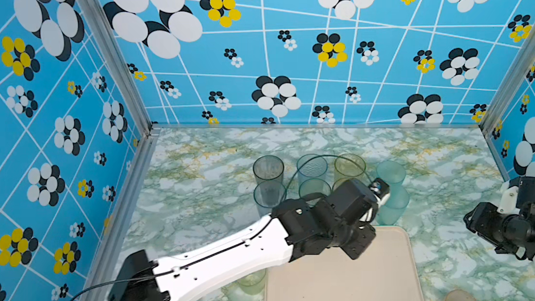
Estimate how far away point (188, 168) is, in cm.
112.3
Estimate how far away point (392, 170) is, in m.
1.01
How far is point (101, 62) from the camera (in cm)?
101.4
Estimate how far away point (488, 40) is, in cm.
101.6
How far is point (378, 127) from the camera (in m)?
1.23
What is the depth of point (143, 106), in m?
1.21
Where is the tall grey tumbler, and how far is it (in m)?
(274, 168), 0.968 m
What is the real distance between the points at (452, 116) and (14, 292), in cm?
129.7
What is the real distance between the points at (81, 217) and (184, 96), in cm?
47.3
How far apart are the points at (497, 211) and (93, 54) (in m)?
1.06
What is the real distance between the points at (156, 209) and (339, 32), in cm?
73.0
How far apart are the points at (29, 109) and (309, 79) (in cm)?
72.9
